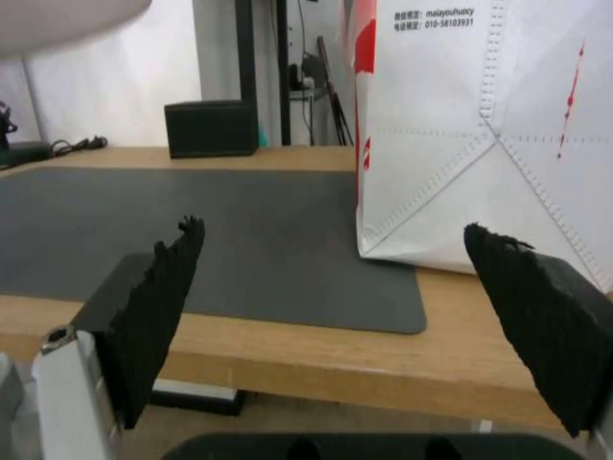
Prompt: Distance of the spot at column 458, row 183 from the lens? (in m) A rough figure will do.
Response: 0.26 metres

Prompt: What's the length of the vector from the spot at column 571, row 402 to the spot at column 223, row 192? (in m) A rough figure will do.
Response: 0.50 metres

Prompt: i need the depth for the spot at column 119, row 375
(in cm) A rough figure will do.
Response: 8 centimetres

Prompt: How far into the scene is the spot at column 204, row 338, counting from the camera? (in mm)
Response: 244 millimetres

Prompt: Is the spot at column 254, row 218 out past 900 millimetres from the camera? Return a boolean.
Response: false

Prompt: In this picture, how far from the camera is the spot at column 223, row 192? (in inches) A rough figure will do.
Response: 21 inches

